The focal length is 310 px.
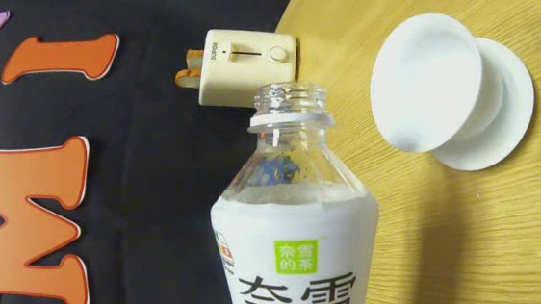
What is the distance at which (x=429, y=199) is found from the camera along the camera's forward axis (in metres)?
0.217

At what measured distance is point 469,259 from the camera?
16.4cm

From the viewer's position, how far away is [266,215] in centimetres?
8.6

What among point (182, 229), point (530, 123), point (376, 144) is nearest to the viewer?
point (530, 123)

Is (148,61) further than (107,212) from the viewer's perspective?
Yes

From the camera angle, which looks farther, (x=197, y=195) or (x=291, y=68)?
(x=197, y=195)

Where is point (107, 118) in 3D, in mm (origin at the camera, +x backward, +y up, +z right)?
(-680, 114, -395)

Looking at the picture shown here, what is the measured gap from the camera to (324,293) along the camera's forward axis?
8.5 centimetres

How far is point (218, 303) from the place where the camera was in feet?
2.023

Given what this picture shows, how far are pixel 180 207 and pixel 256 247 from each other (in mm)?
628

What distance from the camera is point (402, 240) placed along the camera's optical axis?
24.2 centimetres

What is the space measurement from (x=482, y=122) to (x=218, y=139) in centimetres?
67.1

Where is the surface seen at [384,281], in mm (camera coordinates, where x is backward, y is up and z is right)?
(-256, -138, 110)

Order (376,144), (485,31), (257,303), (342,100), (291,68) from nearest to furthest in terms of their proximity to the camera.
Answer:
(257,303) → (485,31) → (376,144) → (342,100) → (291,68)

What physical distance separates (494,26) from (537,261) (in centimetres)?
18.6

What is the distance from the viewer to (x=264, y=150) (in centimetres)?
11.0

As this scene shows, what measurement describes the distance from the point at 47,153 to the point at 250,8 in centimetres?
72.6

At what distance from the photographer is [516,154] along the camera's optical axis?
141 millimetres

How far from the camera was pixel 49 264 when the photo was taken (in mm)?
520

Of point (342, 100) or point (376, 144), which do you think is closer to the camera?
point (376, 144)

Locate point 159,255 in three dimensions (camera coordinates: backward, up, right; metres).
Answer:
(-0.617, -0.247, -0.253)

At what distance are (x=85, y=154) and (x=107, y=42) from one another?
0.384 m

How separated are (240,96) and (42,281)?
639 mm
